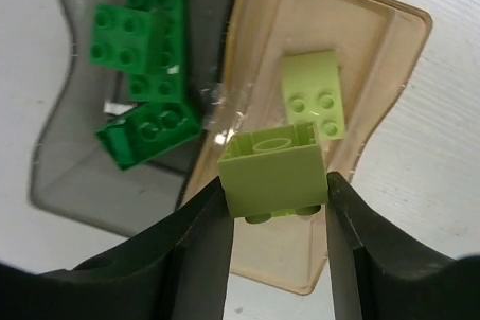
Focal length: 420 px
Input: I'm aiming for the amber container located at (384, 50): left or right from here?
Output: Right.
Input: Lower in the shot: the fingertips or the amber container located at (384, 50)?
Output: The fingertips.
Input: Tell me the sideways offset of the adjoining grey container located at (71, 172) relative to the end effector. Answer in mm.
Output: 150 millimetres left.
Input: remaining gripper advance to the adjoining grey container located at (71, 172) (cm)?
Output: Roughly 8.1 centimetres.
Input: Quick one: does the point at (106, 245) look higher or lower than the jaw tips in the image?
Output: Lower.
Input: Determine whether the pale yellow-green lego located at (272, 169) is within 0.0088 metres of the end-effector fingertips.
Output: No.
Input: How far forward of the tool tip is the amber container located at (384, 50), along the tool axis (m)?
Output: Roughly 0.105 metres.
